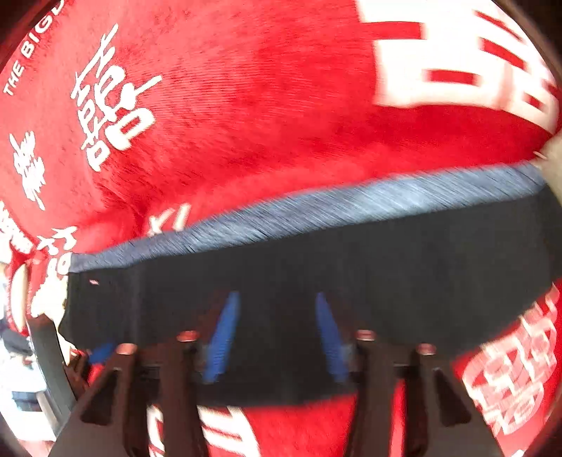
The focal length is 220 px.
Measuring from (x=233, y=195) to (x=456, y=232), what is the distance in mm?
201

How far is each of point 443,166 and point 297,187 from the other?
0.14 meters

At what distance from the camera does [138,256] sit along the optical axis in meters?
0.22

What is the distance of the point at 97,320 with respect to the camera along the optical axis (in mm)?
216

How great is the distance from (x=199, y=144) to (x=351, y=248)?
16.4cm

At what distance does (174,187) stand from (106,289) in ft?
0.58

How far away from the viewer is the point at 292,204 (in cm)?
17.2

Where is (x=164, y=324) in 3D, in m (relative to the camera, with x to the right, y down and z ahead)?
(-0.100, 0.077, 0.167)

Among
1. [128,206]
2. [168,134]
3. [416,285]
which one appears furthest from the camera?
[128,206]

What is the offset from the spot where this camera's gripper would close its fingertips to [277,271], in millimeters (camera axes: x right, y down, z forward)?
(1, -14, 26)

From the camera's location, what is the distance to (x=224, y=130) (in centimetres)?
17.1

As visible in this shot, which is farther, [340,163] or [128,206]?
[128,206]

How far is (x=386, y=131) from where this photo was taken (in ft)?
0.52

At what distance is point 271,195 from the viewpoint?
192 millimetres

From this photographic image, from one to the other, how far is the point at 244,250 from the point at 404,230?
12.4cm

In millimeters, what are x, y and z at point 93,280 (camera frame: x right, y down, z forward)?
(-301, 68, 259)

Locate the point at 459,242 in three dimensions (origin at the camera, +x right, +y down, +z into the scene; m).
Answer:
(0.139, 0.002, 0.120)

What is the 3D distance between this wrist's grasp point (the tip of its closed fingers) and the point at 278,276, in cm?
2.7

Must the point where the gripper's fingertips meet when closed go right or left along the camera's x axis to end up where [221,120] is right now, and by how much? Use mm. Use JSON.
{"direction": "left", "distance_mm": 47}

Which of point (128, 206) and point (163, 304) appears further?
point (128, 206)

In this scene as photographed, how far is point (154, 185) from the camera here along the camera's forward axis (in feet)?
0.76

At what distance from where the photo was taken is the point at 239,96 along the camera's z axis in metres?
0.14

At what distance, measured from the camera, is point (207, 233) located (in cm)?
18.9

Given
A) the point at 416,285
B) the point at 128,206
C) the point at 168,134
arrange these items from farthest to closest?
the point at 128,206 → the point at 168,134 → the point at 416,285

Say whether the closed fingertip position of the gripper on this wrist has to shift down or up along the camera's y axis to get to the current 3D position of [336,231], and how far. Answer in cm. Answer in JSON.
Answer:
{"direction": "up", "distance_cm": 4.3}

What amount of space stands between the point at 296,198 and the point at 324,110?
0.08 meters
